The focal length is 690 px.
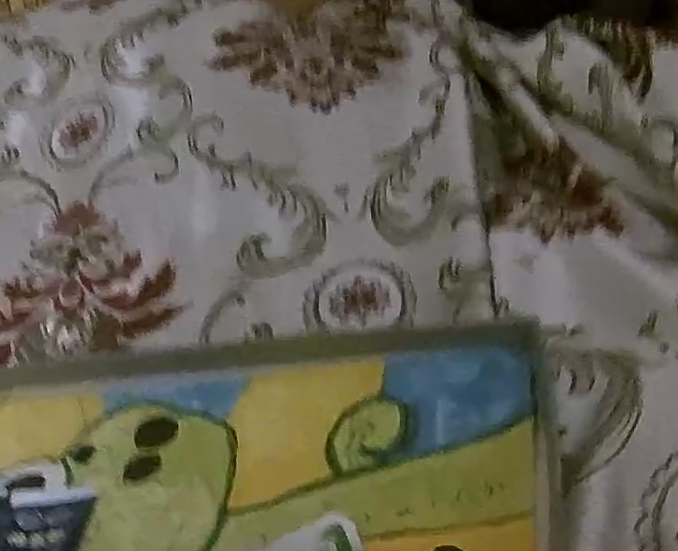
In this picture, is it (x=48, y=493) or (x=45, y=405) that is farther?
(x=45, y=405)

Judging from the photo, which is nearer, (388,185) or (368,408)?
(368,408)

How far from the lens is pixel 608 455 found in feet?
0.783

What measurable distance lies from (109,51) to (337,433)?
0.457 meters

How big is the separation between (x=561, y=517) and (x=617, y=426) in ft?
0.147

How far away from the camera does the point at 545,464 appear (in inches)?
9.67

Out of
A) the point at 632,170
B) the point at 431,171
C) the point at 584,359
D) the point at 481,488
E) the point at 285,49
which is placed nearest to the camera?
the point at 481,488

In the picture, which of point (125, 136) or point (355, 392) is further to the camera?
point (125, 136)

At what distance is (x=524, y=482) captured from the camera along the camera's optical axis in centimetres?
24.7

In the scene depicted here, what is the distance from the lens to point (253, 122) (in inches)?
20.77

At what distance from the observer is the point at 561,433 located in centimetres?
25.8

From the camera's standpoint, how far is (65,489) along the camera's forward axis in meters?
0.307

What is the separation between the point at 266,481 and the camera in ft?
0.931

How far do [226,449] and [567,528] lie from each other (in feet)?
0.516

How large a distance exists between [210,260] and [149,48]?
10.00 inches

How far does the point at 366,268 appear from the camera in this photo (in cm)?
42.1

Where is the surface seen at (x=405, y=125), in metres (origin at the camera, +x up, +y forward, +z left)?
(0.112, 0.511, -0.051)

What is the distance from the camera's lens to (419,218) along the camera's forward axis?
433mm

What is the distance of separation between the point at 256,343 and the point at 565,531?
0.179 metres

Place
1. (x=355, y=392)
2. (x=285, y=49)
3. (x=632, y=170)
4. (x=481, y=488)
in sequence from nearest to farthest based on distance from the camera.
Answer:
(x=481, y=488)
(x=355, y=392)
(x=632, y=170)
(x=285, y=49)

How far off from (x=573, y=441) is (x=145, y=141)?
404 mm

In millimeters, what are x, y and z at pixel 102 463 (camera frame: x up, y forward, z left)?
(-92, 319, 115)

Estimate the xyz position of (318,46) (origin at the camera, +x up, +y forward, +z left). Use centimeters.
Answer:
(19.5, 57.2, 1.1)
